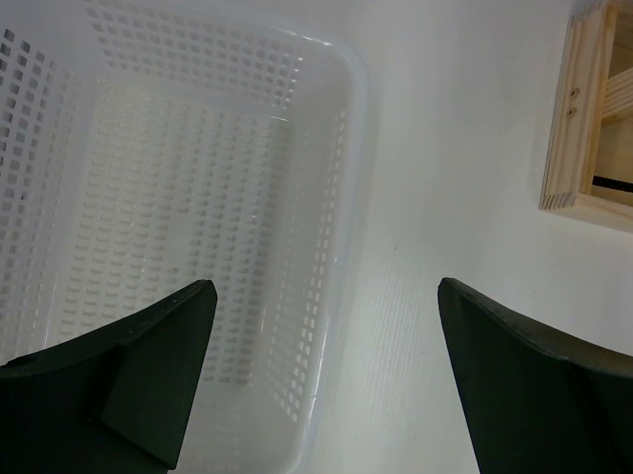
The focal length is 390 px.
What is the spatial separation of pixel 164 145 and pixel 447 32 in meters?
0.326

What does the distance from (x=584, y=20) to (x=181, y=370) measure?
0.551m

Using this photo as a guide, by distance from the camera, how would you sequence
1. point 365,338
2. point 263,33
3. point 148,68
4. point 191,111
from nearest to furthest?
1. point 263,33
2. point 148,68
3. point 191,111
4. point 365,338

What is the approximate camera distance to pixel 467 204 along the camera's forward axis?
1.403ft

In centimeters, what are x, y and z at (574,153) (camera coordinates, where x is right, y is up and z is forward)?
(27.7, 9.0, 41.1)

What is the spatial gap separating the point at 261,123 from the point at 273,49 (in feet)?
0.291

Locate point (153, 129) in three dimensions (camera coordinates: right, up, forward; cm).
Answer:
(-15.2, 10.1, 36.6)

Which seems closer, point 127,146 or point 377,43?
point 127,146

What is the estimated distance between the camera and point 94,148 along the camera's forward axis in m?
0.355

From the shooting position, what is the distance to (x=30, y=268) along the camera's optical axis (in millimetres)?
324

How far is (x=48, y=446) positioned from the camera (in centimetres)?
6.5

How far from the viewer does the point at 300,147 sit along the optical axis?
1.238 ft

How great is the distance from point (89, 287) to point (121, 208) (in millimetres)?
76

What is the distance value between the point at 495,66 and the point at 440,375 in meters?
0.352

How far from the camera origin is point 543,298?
0.443 meters

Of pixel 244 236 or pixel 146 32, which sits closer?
pixel 146 32

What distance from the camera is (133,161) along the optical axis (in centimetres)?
36.1

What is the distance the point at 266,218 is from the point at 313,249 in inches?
3.36

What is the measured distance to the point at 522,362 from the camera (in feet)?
0.274

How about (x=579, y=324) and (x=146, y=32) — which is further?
(x=579, y=324)

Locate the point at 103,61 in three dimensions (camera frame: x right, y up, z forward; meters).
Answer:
(-0.184, 0.152, 0.337)

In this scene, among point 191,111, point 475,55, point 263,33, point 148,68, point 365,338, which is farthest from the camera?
point 475,55

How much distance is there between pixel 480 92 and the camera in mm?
434
